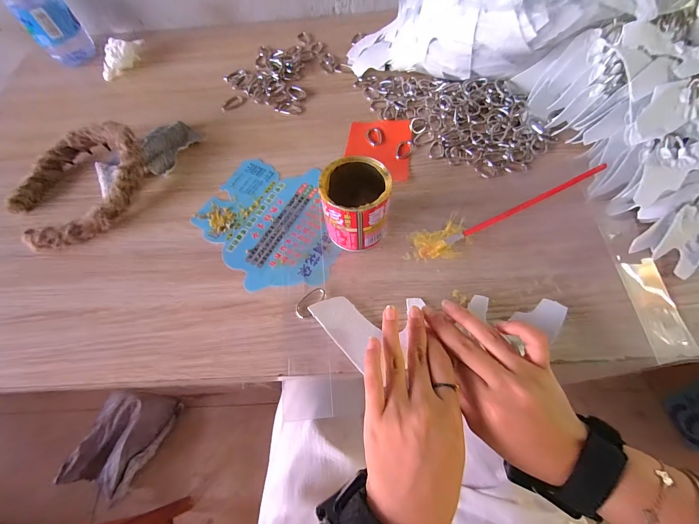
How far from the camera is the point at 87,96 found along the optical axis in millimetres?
479

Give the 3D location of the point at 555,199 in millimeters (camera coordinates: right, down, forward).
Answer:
(207, -63, 312)

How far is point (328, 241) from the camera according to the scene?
32.6 cm

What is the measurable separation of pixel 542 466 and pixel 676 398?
91.5 cm

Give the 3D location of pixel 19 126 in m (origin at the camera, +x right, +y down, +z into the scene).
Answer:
(-0.479, -0.198, 0.450)

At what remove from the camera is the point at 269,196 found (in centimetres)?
35.8

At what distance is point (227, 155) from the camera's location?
392 mm

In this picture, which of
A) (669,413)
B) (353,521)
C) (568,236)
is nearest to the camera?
(353,521)

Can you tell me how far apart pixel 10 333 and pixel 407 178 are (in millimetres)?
433

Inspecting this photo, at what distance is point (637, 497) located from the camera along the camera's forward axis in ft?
0.680

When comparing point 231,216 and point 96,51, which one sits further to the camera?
point 96,51

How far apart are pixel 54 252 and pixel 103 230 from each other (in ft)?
0.172

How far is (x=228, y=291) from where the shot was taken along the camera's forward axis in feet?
0.993

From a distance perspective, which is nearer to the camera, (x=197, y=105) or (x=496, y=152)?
(x=496, y=152)

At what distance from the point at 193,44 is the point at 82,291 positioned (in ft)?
1.497

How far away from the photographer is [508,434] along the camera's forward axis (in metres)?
0.214

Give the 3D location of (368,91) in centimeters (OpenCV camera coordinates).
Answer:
(2.7, -23.9, 43.4)

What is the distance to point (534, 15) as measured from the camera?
31.4 centimetres

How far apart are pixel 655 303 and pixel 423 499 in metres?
0.267

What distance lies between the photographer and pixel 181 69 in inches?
19.45

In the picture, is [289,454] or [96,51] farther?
[96,51]

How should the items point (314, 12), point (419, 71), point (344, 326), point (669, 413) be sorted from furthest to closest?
point (669, 413) > point (314, 12) > point (419, 71) > point (344, 326)

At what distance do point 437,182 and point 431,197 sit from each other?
0.024 metres
